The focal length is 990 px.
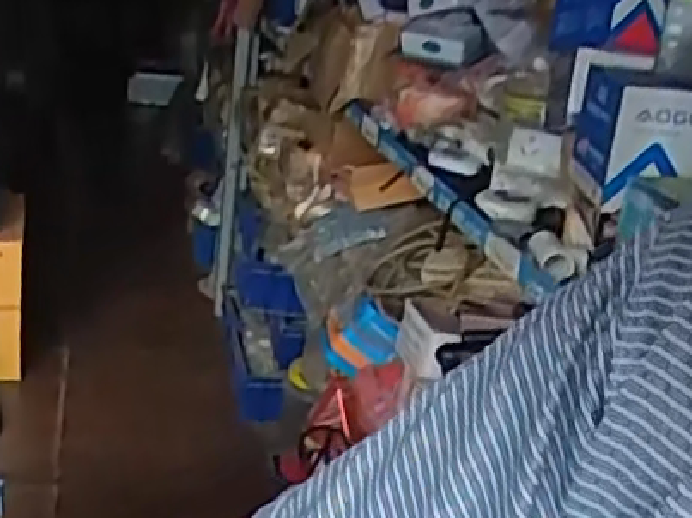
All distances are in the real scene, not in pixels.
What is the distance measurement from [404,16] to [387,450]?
4.036 ft

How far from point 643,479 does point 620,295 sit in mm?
53

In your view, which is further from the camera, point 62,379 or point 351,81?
point 62,379

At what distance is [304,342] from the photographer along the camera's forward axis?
2087mm

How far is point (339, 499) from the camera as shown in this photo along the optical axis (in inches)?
13.34

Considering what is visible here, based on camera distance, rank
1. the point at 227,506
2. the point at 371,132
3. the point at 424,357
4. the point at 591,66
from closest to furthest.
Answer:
the point at 591,66, the point at 424,357, the point at 371,132, the point at 227,506

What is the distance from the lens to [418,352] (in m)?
1.11

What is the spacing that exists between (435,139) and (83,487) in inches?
45.41

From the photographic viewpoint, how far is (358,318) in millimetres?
1368

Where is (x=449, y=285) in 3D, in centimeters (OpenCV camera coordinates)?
(13.1, 3.4, 125.9)

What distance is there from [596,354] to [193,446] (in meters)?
1.92

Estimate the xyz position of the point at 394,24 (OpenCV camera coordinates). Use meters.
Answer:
(0.073, -0.354, 1.495)

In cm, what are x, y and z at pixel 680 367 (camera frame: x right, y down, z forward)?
(8.8, 2.9, 26.2)

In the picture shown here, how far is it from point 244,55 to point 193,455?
1.05m

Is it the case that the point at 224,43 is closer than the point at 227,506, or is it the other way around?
the point at 227,506

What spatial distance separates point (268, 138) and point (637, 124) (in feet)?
4.80

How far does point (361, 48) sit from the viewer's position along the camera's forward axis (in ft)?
4.83

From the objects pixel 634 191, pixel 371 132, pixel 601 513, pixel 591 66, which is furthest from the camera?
pixel 371 132

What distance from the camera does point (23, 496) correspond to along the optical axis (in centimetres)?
182.9

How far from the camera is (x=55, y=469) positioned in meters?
1.99

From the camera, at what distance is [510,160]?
1052 millimetres

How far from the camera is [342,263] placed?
1.51 metres

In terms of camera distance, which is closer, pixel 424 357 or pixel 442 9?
pixel 424 357
